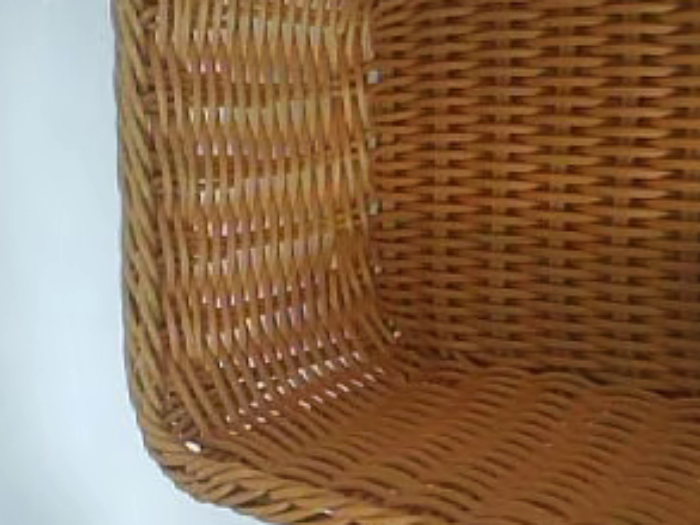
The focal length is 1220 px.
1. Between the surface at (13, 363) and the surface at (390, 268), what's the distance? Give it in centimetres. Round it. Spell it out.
twenty-six centimetres
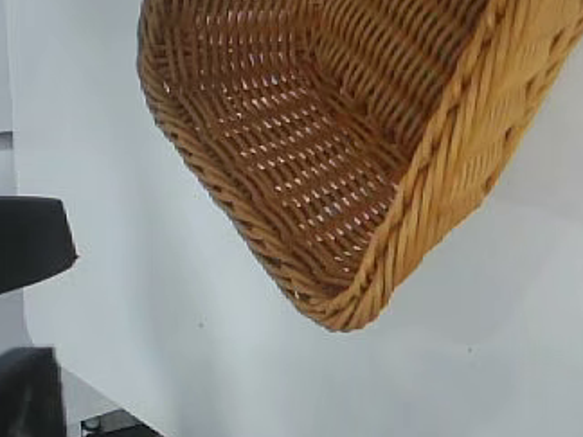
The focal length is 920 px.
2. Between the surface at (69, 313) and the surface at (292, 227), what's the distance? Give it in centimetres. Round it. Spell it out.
thirty-nine centimetres
